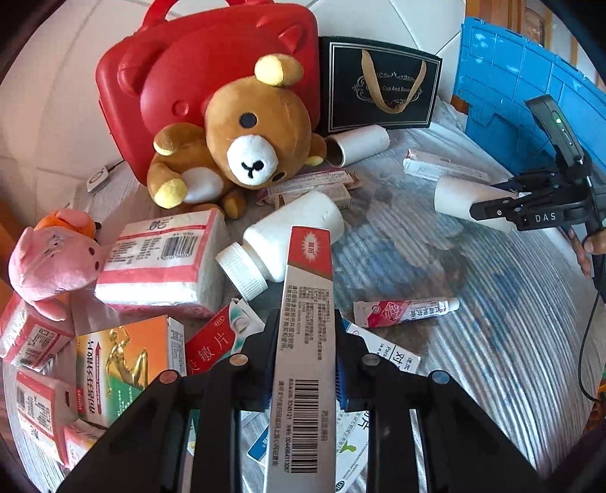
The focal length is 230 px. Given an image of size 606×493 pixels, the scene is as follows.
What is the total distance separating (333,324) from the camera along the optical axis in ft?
0.30

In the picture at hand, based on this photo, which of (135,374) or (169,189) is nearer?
(135,374)

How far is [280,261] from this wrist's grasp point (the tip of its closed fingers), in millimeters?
51

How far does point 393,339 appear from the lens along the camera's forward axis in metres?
0.17

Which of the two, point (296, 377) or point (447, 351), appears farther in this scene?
point (447, 351)

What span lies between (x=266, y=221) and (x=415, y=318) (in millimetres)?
142

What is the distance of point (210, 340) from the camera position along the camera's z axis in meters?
0.15

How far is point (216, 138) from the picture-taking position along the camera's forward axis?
17.2 cm

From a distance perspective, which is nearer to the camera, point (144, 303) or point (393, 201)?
point (144, 303)

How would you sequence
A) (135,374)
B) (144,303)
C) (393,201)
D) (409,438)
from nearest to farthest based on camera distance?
1. (409,438)
2. (135,374)
3. (144,303)
4. (393,201)

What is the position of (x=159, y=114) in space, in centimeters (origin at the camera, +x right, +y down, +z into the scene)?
(-15.7, -15.7, 18.7)

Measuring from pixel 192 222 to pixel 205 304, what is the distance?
0.231 ft

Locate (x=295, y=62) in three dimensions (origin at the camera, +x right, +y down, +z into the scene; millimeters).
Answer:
(-5, -176, 156)

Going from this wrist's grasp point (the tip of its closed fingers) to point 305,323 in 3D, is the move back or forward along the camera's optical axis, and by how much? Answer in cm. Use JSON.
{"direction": "back", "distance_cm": 4.0}

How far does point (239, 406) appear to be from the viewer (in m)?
0.06

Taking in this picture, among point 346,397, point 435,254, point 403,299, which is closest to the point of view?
point 346,397

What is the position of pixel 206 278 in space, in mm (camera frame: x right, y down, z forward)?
(-66, 15, 153)

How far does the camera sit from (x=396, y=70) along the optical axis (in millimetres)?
278

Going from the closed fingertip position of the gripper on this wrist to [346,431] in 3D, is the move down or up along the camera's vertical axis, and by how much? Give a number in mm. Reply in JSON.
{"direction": "down", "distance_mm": 77}

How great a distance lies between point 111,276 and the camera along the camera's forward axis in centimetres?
14.8

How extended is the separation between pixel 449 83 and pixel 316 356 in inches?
40.54

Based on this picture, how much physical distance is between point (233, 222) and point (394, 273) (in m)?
0.17

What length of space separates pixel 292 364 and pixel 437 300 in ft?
0.49

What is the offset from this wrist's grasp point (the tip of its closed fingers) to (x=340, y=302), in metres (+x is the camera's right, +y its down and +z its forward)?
(0.033, 0.003, 0.058)

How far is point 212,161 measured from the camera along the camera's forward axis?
7.66 inches

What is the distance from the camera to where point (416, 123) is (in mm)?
387

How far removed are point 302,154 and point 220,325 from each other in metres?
0.17
